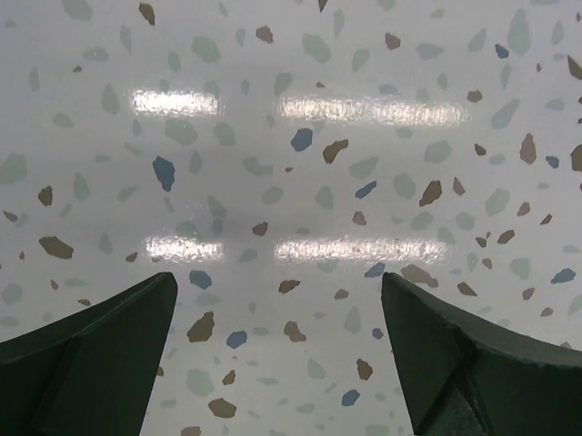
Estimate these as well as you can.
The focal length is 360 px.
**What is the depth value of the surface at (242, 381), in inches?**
Close to 10.1 in.

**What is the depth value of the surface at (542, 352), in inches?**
Close to 2.7 in.

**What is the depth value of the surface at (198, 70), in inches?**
Close to 8.3 in.

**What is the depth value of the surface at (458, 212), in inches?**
Close to 9.7 in.

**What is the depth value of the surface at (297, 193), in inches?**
Close to 9.1 in.

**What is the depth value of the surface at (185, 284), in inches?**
Close to 9.3 in.

